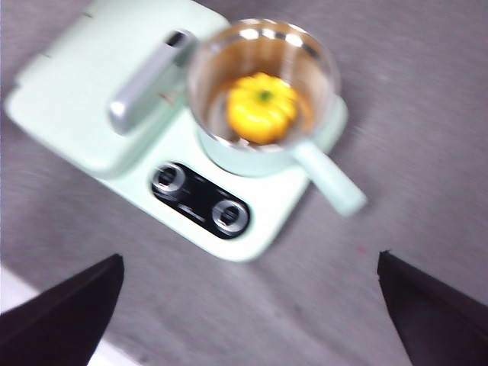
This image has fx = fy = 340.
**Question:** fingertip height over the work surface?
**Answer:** 31.4 centimeters.

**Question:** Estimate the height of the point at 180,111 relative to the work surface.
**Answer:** 5.5 centimeters.

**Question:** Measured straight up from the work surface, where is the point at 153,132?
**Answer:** 7.0 centimeters.

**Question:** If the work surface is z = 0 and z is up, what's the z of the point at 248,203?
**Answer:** 5.4 centimeters.

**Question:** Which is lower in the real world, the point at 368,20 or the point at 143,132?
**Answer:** The point at 368,20.

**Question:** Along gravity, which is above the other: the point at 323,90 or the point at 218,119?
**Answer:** The point at 323,90.

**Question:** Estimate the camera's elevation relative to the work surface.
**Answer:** 44.0 centimeters.

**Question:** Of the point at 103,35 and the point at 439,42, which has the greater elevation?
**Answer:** The point at 103,35.

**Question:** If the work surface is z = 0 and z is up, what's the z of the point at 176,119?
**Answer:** 5.4 centimeters.

